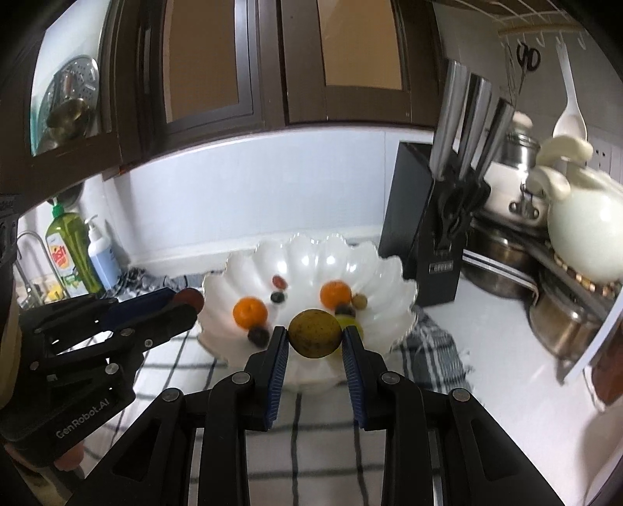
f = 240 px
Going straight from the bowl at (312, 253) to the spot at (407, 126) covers 34 cm.
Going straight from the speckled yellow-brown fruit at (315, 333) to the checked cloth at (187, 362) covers 25 cm.
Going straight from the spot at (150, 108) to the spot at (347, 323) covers 65 cm.
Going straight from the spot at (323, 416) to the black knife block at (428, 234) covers 25 cm.
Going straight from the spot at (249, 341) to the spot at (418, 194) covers 28 cm.
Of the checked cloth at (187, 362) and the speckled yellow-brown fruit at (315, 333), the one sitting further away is the checked cloth.
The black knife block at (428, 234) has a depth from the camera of 29 cm.
